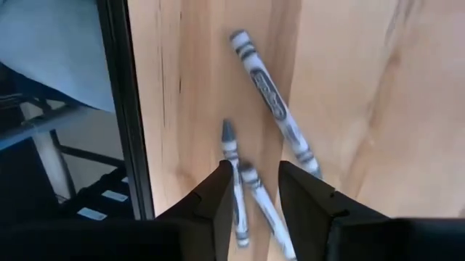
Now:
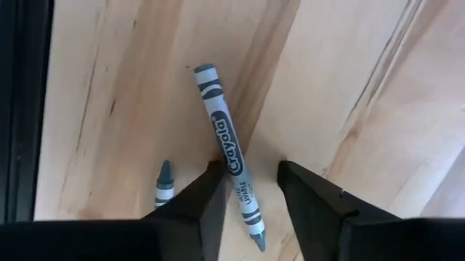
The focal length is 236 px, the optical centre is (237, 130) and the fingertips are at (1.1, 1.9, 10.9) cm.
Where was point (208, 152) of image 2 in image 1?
[259, 107]
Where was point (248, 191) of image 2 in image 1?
[295, 133]
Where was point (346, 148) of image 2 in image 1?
[390, 78]
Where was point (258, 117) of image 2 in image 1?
[293, 67]
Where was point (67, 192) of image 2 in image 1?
[165, 157]
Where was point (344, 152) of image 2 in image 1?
[387, 82]
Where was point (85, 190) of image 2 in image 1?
[175, 154]
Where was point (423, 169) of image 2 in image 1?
out of view
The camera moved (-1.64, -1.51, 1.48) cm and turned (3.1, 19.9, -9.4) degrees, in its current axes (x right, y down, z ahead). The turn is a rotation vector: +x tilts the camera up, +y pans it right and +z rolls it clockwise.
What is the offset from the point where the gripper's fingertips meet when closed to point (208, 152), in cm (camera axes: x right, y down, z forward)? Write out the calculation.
Same point in image 1: (259, 107)
Lens distortion: small
With the camera's turn undone = (259, 107) rotated by (-3.1, -19.9, 9.4) degrees = (179, 117)
Parallax in y = 117 - 152 = -35 px
Pixels from centre = 117 - 130 = -13 px
Depth = (focal length * move down - pixels from centre * move ahead) / parallax = (236 * (-1.51) - (-13) * 1.48) / (-35) = (-356.36 - (-19.24)) / (-35) = -337.12 / (-35) = 9.6 cm
Right of the camera = (x - centre x) * depth / focal length = (208 - 237) * 9.6 / 236 = -1.2 cm
Down from the camera = (y - centre y) * depth / focal length = (152 - 130) * 9.6 / 236 = 0.9 cm
From the fingertips = (right, down, depth) - fingertips = (-1.2, 0.9, 9.6) - (1.1, 1.9, 10.9) = (-2.3, -1.0, -1.3) cm
Between the fingers? maybe
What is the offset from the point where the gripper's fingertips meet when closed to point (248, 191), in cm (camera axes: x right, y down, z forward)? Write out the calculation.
Same point in image 1: (295, 133)
Lens distortion: small
With the camera's turn undone = (295, 133) rotated by (-3.1, -19.9, 9.4) degrees = (210, 148)
Parallax in y = 148 - 191 = -43 px
Pixels from centre = 148 - 130 = 18 px
Depth = (focal length * move down - pixels from centre * move ahead) / parallax = (236 * (-1.51) - 18 * 1.48) / (-43) = (-356.36 - 26.64) / (-43) = -383 / (-43) = 8.9 cm
Right of the camera = (x - centre x) * depth / focal length = (248 - 237) * 8.9 / 236 = 0.4 cm
Down from the camera = (y - centre y) * depth / focal length = (191 - 130) * 8.9 / 236 = 2.3 cm
From the fingertips = (right, down, depth) - fingertips = (0.4, 2.3, 8.9) - (1.1, 1.9, 10.9) = (-0.7, 0.4, -2.0) cm
Between the fingers? yes
